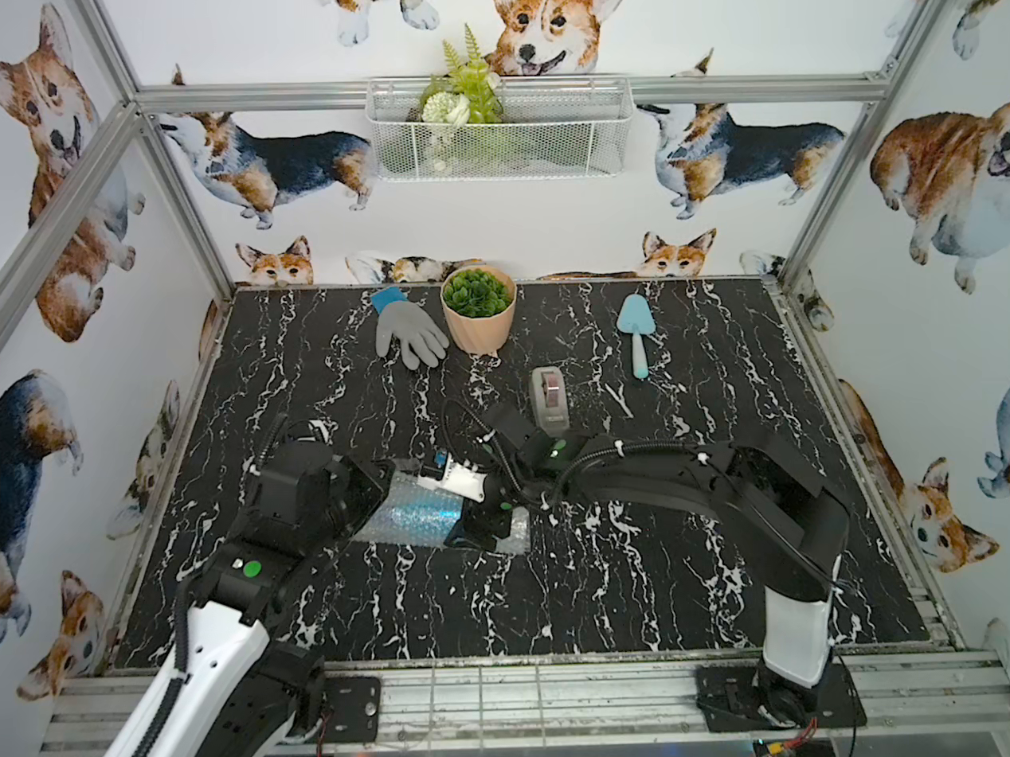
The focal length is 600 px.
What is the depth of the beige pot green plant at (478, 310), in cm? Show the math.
Real span ≈ 12.4 cm
Edges: (443, 310), (514, 310)
Apparent span = 514 − 443 = 71 px
Depth = focal length × real span ÷ apparent span = 600 × 12.4 ÷ 71 = 104.8 cm
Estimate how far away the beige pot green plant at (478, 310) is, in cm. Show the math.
Real span ≈ 16.5 cm
Edges: (478, 265), (478, 354)
Apparent span = 354 − 265 = 89 px
Depth = focal length × real span ÷ apparent span = 600 × 16.5 ÷ 89 = 111.2 cm
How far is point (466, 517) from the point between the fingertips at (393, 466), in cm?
11.6
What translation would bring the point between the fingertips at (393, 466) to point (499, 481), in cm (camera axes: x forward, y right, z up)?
-1.5, 13.9, -1.5
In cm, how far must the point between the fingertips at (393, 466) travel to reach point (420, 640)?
24.5
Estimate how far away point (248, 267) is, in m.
1.247
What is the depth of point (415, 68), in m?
0.890
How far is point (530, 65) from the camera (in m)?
0.946
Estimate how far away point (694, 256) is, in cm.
125.7
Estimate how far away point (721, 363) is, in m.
1.108
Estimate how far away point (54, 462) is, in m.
0.755
